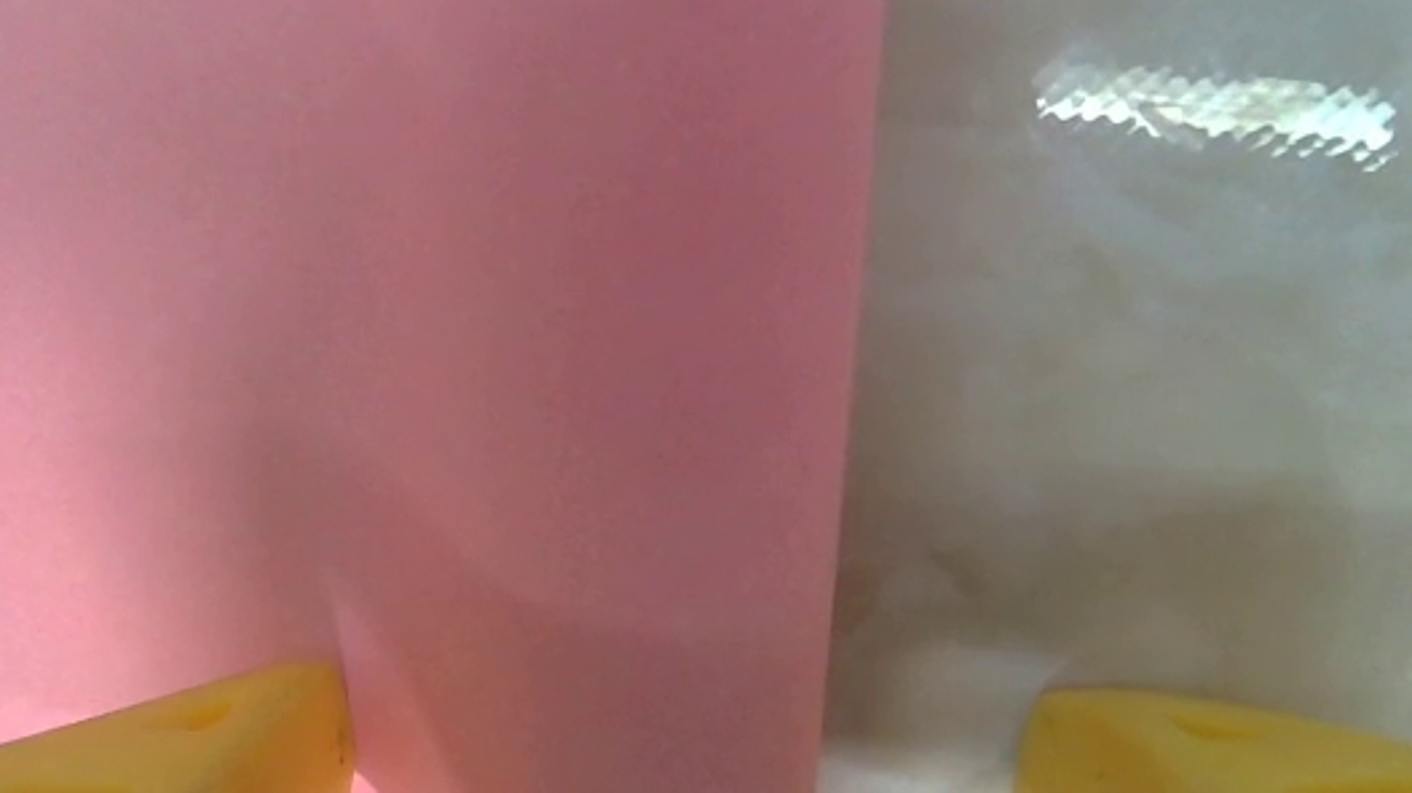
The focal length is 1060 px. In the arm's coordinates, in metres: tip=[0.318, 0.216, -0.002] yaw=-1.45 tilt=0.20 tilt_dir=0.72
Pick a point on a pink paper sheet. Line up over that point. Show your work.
Pink paper sheet: at (363, 46)
Going straight down, the gripper lands at: (707, 712)
Gap right in the picture ≈ -0.021 m
Gap up in the picture ≈ 0.057 m
Picture right, in the arm's axes = (cos(yaw), sin(yaw)) = (cos(-1.45), sin(-1.45)) = (0.121, -0.993)
Picture up, in the arm's axes = (-sin(yaw), cos(yaw)) = (0.993, 0.121)
Move = gap right · picture right + gap up · picture up = -0.021 · (0.121, -0.993) + 0.057 · (0.993, 0.121) = (0.054, 0.028) m
Goal = tip + move = (0.318, 0.216) + (0.054, 0.028) = (0.372, 0.244) m
Length of the move = √(0.054² + 0.028²) = 0.061 m
Already lined up (within 0.02 m)? 0.061 ≥ 0.02, so no
